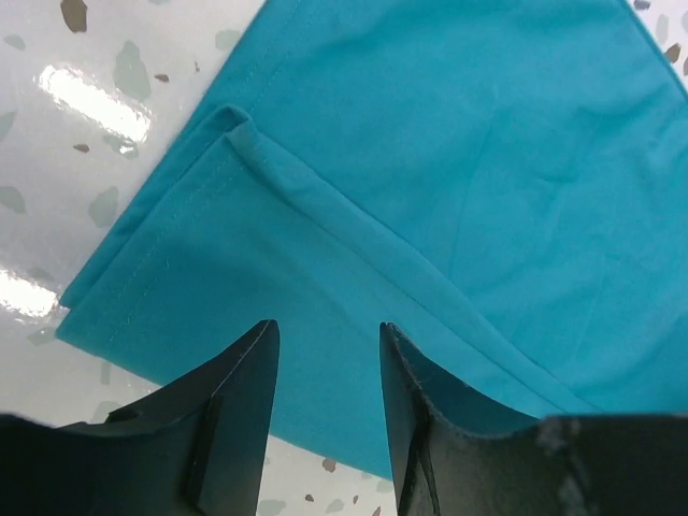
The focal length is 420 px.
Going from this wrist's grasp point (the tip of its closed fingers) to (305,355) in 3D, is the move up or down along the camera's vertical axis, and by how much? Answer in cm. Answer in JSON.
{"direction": "down", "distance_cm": 2.3}

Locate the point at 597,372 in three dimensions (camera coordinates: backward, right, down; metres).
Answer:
(-0.308, 0.183, 0.082)

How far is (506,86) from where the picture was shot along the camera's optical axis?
234 mm

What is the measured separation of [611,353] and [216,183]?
11.96 inches

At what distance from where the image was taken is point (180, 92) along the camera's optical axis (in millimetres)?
172

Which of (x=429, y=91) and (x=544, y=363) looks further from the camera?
(x=544, y=363)

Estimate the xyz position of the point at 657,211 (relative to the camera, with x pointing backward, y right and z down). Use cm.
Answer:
(-30.7, 22.7, -3.7)

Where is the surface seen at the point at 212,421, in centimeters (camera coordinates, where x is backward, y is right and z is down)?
(-7.3, -2.4, 2.8)

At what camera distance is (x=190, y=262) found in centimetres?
18.0

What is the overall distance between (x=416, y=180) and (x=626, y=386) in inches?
10.02

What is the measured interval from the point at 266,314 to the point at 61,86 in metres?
0.122

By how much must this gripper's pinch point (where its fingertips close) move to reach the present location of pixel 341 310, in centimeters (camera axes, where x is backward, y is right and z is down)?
(-6.4, 0.3, 0.0)

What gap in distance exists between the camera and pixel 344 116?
0.200 metres

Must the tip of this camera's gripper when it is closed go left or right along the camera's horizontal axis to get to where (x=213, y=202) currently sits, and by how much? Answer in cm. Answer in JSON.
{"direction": "left", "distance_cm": 5.1}

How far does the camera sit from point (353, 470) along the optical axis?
9.32 inches

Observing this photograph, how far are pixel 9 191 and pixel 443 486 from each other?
0.180m

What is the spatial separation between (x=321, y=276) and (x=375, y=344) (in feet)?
0.162

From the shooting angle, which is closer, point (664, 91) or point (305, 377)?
point (305, 377)

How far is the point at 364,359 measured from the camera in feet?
0.733

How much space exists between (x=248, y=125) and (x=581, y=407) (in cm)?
29.5

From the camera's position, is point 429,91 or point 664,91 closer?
point 429,91

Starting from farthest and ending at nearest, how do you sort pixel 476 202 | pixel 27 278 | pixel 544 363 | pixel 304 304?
pixel 544 363, pixel 476 202, pixel 304 304, pixel 27 278

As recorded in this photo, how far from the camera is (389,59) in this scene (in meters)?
0.205

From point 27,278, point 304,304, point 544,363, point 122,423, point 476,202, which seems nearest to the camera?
point 122,423

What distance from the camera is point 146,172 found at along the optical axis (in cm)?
17.2

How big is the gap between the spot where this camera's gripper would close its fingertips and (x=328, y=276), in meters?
0.061

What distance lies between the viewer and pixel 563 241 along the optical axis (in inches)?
10.76
